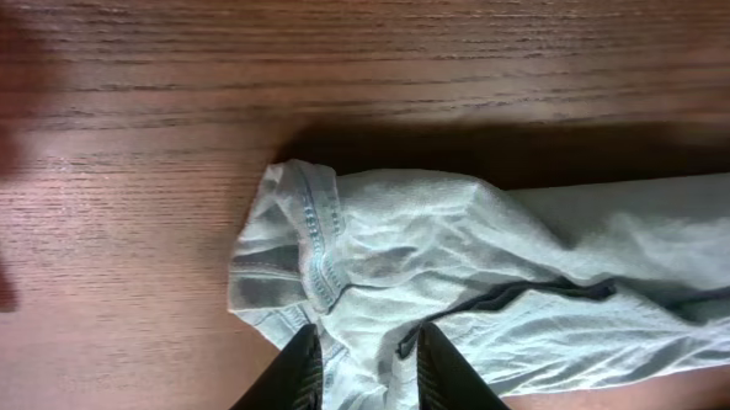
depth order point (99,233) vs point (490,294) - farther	Point (490,294).
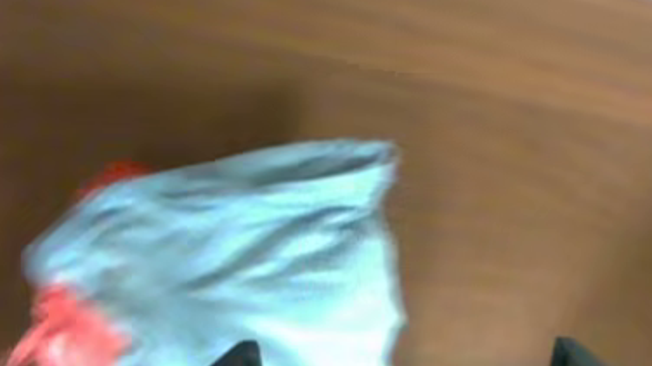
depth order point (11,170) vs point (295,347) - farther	Point (11,170).
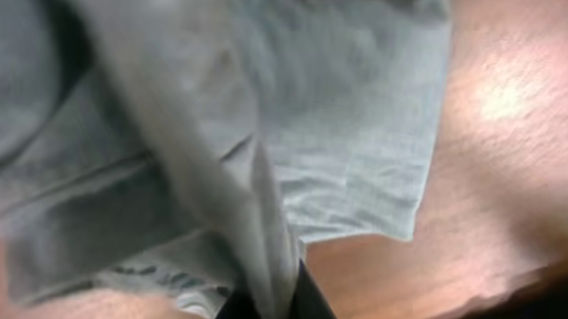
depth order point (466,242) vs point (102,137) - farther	Point (466,242).
